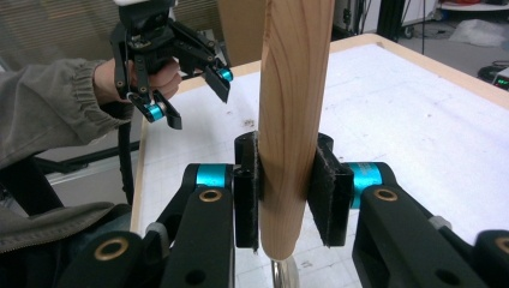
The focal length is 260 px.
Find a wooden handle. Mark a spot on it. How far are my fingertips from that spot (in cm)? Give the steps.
Where the fingertips would meet: at (275, 158), depth ≈ 11.2 cm
Wooden handle: at (298, 18), depth ≈ 6.7 cm
Ahead = object depth - fingertip depth = 6.7 - 11.2 = -4.5 cm
Right of the fingertips ≈ 0.2 cm
Down from the fingertips ≈ -3.9 cm
Distance = sqrt(ahead^2 + right^2 + down^2) = sqrt((-4.5)^2 + 0.2^2 + (-3.9)^2) = 6.0 cm
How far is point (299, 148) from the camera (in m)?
0.086
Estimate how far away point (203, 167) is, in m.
0.086
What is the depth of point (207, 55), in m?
0.292
